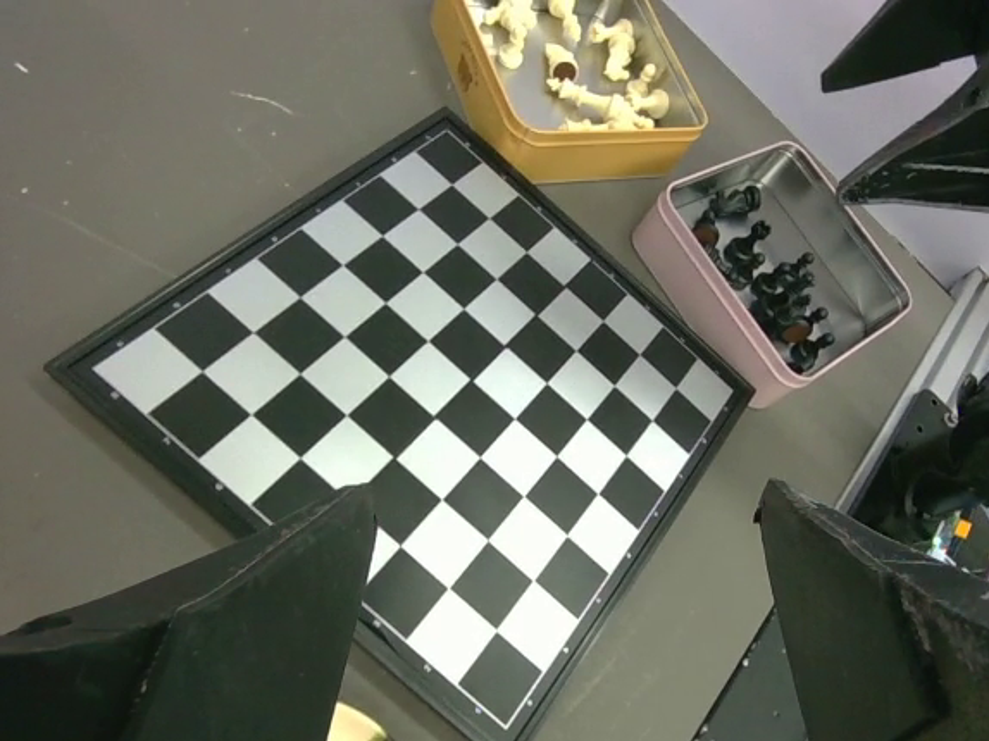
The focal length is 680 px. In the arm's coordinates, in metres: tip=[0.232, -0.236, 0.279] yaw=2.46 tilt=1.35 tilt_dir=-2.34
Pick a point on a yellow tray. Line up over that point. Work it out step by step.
Yellow tray: at (510, 107)
Going straight down, the gripper lands at: (401, 642)
Error right in the picture ~ 0.028 m
Error up in the picture ~ 0.354 m
Picture right, in the arm's axes = (cos(yaw), sin(yaw)) = (cos(2.46), sin(2.46)) = (-0.777, 0.630)
Picture up, in the arm's axes = (-sin(yaw), cos(yaw)) = (-0.630, -0.777)
Move = error right * picture right + error up * picture up = 0.028 * (-0.777, 0.630) + 0.354 * (-0.630, -0.777) = (-0.245, -0.257) m
Target = tip + move = (0.232, -0.236) + (-0.245, -0.257) = (-0.013, -0.493) m
Distance to move = sqrt((-0.245)**2 + (-0.257)**2) = 0.355 m
Lined up before the move (within 0.02 m)? 0.355 >= 0.02, so no
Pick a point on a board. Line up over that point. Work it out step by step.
Board: at (419, 336)
Going straight down, the gripper lands at: (401, 642)
Error right in the picture ~ -0.010 m, ignoring height (the point only appears right of the landing spot because of the viewpoint)
Error up in the picture ~ 0.180 m
Picture right, in the arm's axes = (cos(yaw), sin(yaw)) = (cos(2.46), sin(2.46)) = (-0.777, 0.630)
Picture up, in the arm's axes = (-sin(yaw), cos(yaw)) = (-0.630, -0.777)
Move = error right * picture right + error up * picture up = -0.010 * (-0.777, 0.630) + 0.180 * (-0.630, -0.777) = (-0.106, -0.146) m
Target = tip + move = (0.232, -0.236) + (-0.106, -0.146) = (0.126, -0.382) m
Distance to move = sqrt((-0.106)**2 + (-0.146)**2) = 0.180 m
Lined up before the move (within 0.02 m)? 0.180 >= 0.02, so no
